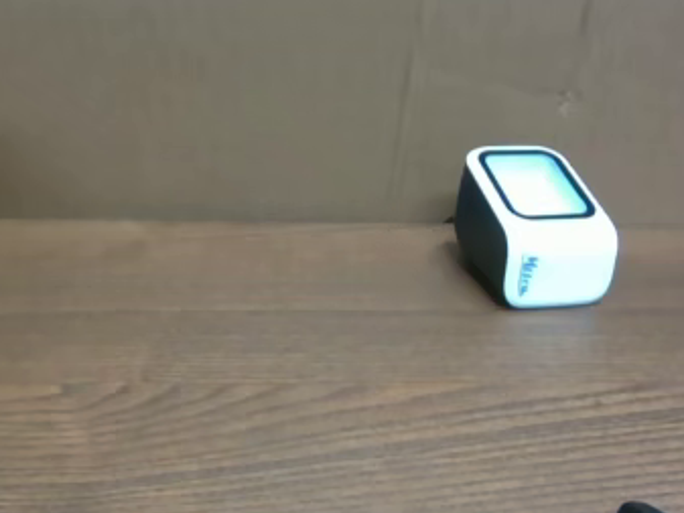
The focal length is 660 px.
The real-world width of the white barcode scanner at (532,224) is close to 11.7 centimeters.
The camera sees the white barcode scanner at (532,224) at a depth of 47.1 centimeters.
